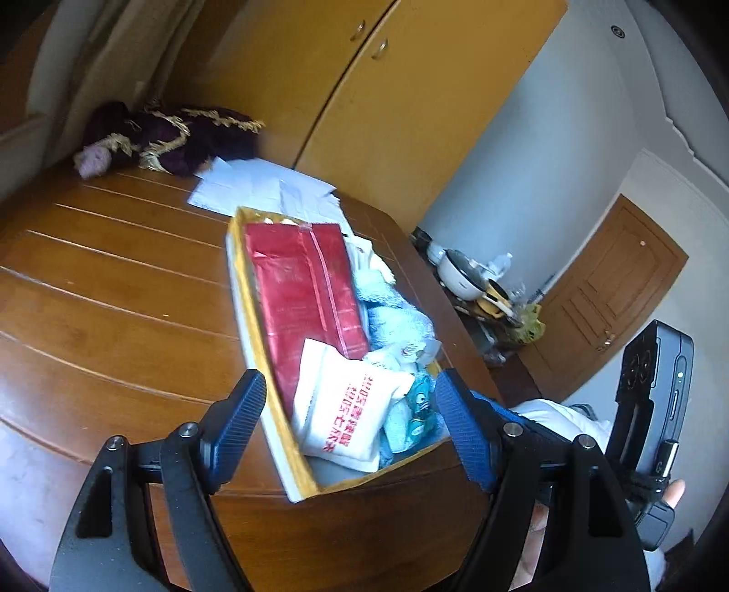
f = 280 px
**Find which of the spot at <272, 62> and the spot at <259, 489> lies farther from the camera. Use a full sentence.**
Depth comparison of the spot at <272, 62> and the spot at <259, 489>: the farther is the spot at <272, 62>.

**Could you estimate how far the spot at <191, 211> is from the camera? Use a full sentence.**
In camera coordinates, the spot at <191, 211> has a depth of 31.8 centimetres.

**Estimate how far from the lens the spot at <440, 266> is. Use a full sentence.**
In camera coordinates, the spot at <440, 266> has a depth of 126.2 centimetres.

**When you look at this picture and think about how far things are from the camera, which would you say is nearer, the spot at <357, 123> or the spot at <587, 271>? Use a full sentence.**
Between the spot at <357, 123> and the spot at <587, 271>, the one that comes first in depth is the spot at <357, 123>.

